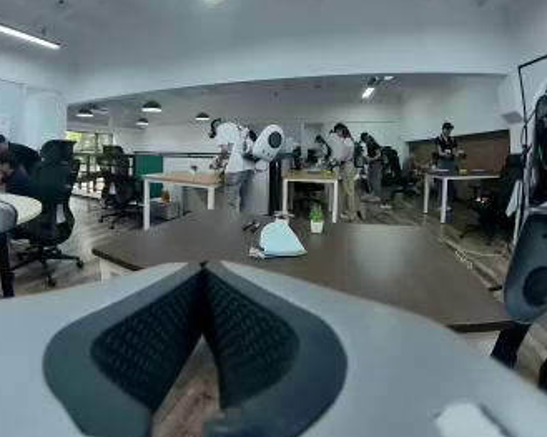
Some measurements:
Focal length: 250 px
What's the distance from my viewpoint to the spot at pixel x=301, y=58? 293.9 cm
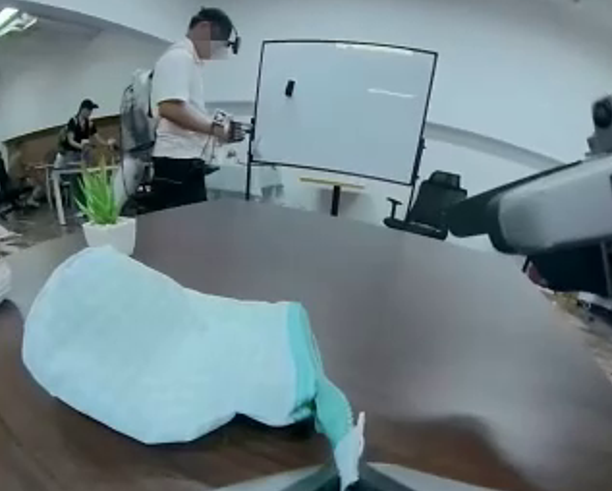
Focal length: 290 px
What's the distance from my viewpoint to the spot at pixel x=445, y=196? 259.4 cm
